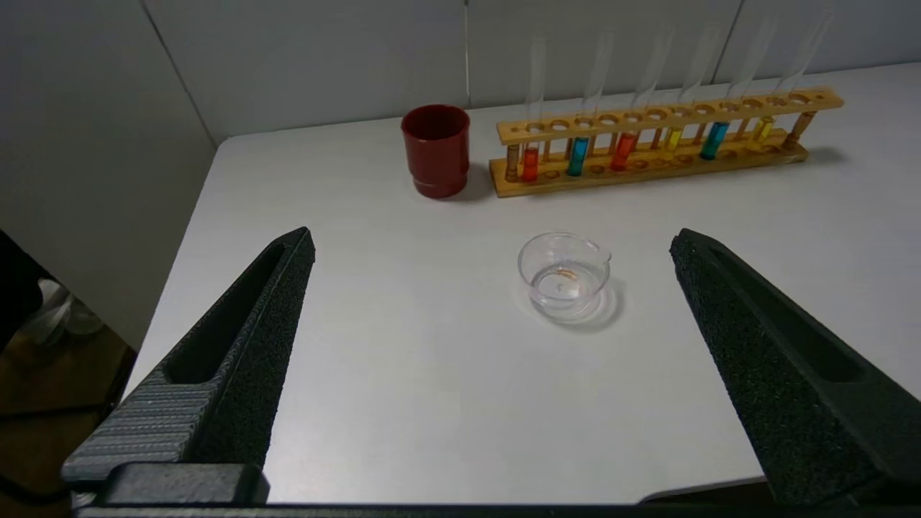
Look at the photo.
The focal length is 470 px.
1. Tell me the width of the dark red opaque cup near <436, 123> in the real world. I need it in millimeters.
Probably around 73 mm.
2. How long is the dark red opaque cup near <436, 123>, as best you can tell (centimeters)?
Probably 11.3 cm.
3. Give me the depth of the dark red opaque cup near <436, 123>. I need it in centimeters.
It's roughly 58.5 cm from the lens.
